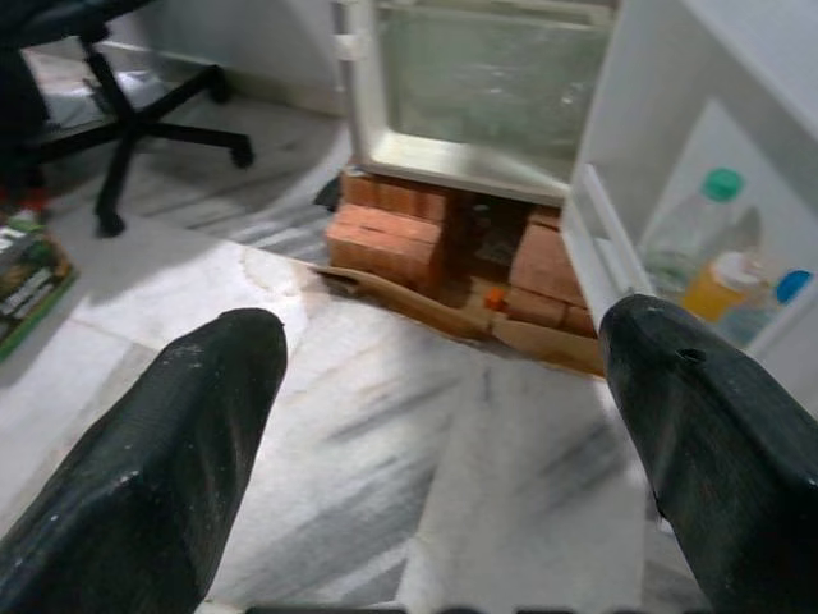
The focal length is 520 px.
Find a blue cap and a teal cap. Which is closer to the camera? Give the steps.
Blue cap: pixel (794, 282), depth ~ 38.0 cm
Teal cap: pixel (722, 186), depth ~ 43.9 cm
Depths: 38.0 < 43.9
Closer to the camera: blue cap
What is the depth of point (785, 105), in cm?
33.0
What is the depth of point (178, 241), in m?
1.122
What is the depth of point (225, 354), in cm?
7.6
